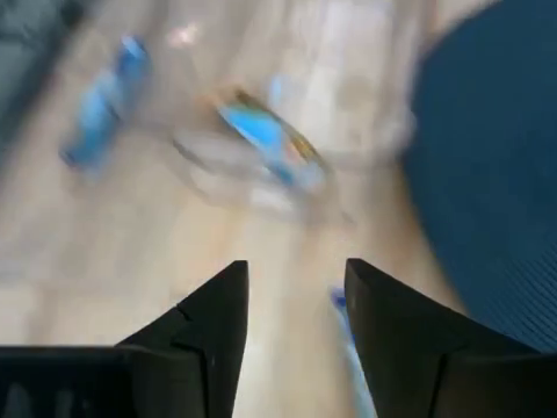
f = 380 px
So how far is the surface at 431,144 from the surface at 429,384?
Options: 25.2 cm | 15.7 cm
25.2 cm
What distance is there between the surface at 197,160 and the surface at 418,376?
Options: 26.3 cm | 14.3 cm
26.3 cm
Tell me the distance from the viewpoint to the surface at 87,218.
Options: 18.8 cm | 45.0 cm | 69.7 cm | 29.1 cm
29.1 cm
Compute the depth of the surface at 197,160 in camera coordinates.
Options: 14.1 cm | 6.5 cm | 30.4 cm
30.4 cm
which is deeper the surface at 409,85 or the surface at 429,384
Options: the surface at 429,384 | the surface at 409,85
the surface at 409,85
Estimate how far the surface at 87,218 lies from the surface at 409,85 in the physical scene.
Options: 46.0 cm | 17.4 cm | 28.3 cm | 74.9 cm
28.3 cm
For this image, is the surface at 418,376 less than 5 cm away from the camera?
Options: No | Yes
No
